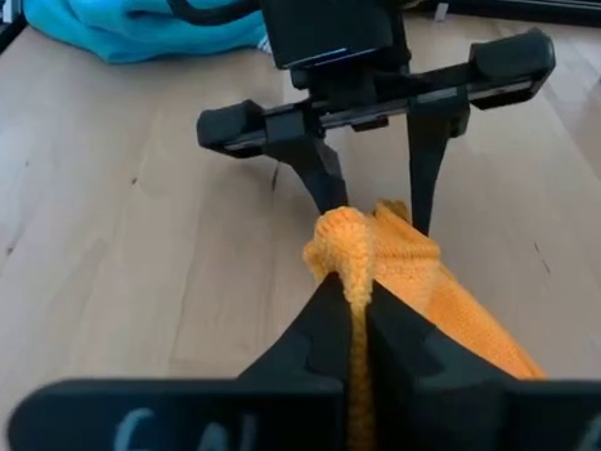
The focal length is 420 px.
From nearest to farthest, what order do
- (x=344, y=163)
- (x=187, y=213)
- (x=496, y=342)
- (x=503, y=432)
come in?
(x=503, y=432) < (x=496, y=342) < (x=187, y=213) < (x=344, y=163)

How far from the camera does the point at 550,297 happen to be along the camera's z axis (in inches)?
9.10

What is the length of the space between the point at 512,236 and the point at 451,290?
8.3cm

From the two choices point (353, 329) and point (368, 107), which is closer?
point (353, 329)

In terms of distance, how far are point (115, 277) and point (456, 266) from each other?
19.0 cm

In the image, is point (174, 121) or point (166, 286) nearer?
point (166, 286)

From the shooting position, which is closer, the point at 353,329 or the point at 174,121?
the point at 353,329

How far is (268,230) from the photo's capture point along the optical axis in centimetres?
25.1

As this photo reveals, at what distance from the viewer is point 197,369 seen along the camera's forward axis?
0.196 meters

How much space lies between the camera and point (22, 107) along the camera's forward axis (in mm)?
314

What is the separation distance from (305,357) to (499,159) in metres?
0.295

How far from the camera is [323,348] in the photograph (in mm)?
67

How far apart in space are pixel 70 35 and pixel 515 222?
0.379 meters

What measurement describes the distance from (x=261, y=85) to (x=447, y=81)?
7.27 inches

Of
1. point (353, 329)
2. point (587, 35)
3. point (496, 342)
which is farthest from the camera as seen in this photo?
point (587, 35)

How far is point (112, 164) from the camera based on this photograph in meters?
0.281

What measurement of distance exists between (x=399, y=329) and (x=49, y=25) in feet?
1.367

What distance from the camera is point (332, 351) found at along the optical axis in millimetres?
66

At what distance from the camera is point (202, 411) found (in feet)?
0.115

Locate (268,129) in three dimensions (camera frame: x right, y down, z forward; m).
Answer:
(-0.017, -0.052, 0.226)

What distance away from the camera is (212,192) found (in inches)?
10.62

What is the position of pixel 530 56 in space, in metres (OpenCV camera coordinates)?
(0.104, -0.076, 0.183)

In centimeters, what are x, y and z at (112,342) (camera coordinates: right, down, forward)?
(-9.0, 5.6, 20.2)
